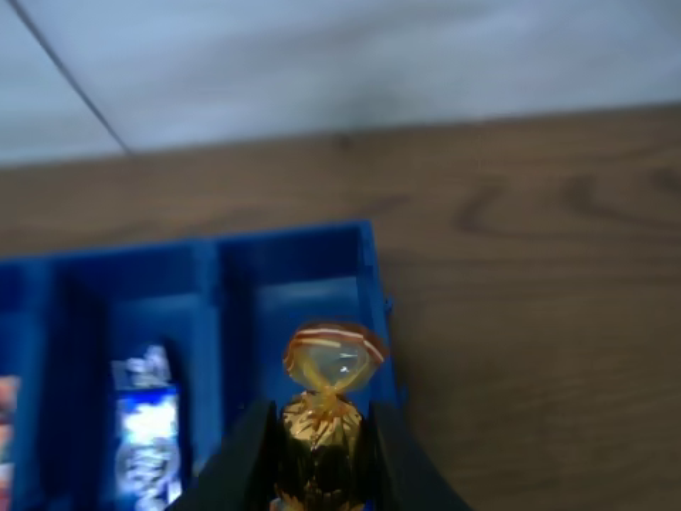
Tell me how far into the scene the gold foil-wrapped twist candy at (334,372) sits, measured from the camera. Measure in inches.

3.5in

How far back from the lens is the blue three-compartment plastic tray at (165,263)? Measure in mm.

288mm

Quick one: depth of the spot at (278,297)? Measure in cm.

34.2cm

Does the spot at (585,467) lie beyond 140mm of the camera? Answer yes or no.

yes

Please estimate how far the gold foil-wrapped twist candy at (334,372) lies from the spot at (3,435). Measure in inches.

11.6in

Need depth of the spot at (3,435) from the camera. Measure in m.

0.280m

